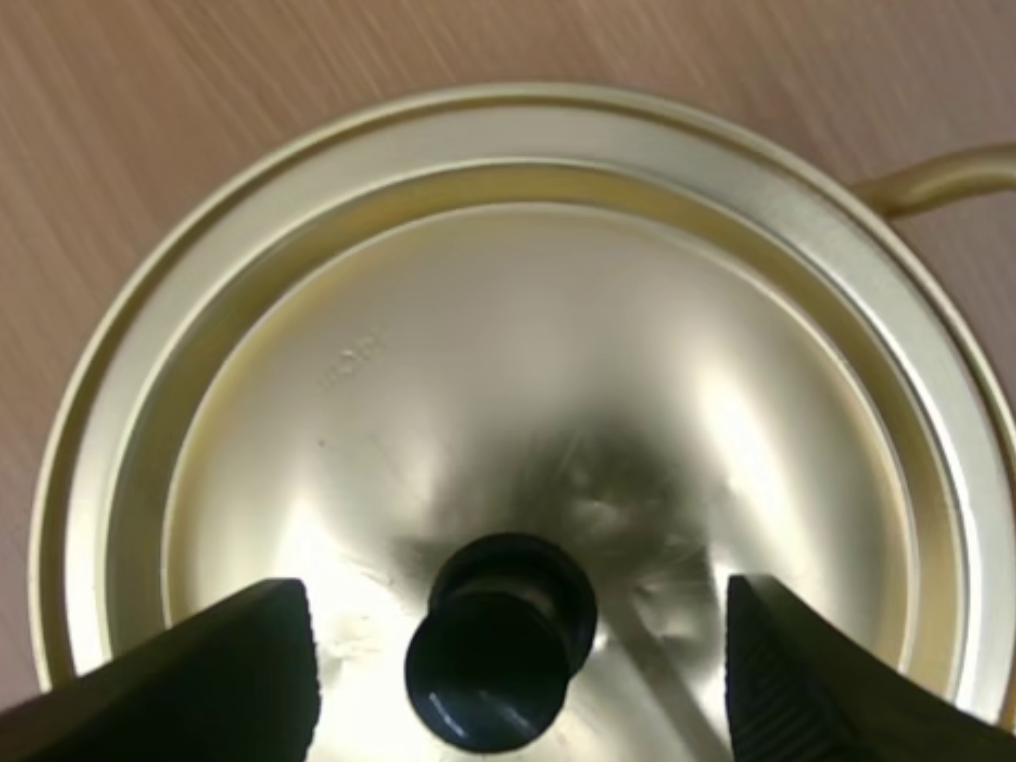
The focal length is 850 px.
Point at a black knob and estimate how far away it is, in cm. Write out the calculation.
Position in the image: (500, 645)
Edges: (429, 612), (572, 675)
Span in the image = √((572 - 429)² + (675 - 612)²) = 156 px
True span ≈ 2.2 cm
Distance = focal length · true span / span in the image = 850 · 2.2 / 156 = 12.0 cm
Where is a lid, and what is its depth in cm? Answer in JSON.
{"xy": [578, 320], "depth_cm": 14.5}
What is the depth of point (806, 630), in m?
0.099
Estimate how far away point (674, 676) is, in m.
0.146
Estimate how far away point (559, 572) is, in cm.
13.5
